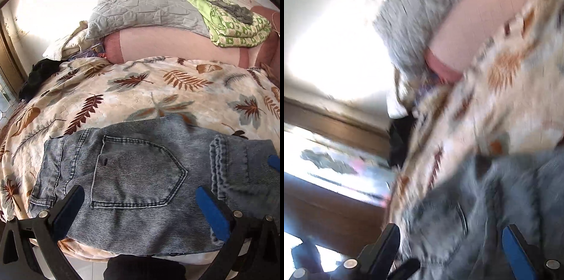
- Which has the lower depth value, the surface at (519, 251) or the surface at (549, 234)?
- The surface at (519, 251)
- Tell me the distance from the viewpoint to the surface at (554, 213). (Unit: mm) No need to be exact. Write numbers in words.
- One hundred fourteen millimetres
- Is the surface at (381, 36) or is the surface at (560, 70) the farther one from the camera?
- The surface at (381, 36)
